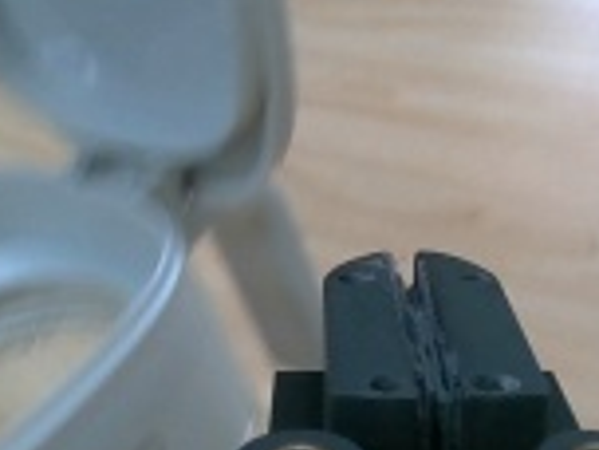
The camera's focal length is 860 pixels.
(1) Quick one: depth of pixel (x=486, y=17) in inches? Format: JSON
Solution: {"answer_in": 15.4}
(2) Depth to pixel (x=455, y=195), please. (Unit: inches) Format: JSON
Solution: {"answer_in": 11.5}
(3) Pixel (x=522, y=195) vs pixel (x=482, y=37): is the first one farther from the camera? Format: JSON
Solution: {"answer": false}
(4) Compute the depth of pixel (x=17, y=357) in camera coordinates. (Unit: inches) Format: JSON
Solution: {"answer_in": 10.9}
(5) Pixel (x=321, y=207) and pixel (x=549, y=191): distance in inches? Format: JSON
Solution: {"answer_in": 3.1}
